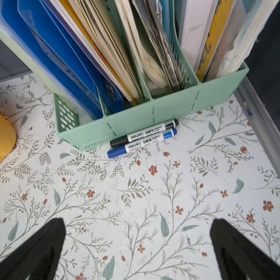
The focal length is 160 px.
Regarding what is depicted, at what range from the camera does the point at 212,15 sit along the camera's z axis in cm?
23.8

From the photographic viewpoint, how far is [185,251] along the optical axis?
10.34 inches

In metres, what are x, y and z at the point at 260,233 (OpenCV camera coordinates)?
(0.197, 0.142, 0.259)

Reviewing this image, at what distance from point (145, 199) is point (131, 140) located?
0.108 metres

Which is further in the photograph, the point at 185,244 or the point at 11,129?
the point at 11,129

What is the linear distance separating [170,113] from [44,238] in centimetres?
26.7

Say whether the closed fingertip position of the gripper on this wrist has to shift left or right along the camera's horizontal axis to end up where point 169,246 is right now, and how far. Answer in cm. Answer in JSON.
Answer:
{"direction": "right", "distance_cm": 5.0}

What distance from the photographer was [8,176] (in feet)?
1.128

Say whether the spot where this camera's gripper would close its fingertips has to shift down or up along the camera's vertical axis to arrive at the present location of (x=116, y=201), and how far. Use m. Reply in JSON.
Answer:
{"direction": "down", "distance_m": 0.060}

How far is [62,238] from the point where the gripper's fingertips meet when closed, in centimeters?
4.7

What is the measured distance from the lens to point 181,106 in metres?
0.290

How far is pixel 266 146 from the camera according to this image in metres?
0.308

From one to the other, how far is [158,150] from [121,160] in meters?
0.076

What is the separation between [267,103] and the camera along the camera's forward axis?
1.099ft

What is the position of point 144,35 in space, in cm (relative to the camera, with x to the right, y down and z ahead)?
(0.6, -14.5, 23.1)

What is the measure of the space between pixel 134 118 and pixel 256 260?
0.238m

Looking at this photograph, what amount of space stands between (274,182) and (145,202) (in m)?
0.230

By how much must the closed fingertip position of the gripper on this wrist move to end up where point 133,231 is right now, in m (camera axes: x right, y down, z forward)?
(-0.012, 0.102, 0.184)

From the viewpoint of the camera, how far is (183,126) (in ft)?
1.089

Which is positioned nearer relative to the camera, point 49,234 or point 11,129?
point 49,234

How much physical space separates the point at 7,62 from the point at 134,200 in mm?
494

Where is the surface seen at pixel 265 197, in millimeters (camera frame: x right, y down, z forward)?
(217, 92, 273)

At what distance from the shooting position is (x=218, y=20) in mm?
229

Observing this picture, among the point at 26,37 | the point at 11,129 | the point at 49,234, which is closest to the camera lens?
the point at 49,234

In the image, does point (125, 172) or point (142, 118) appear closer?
point (142, 118)

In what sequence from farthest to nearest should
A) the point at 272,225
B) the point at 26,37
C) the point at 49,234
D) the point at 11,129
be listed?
the point at 11,129, the point at 272,225, the point at 26,37, the point at 49,234

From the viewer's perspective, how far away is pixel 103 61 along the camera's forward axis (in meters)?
0.225
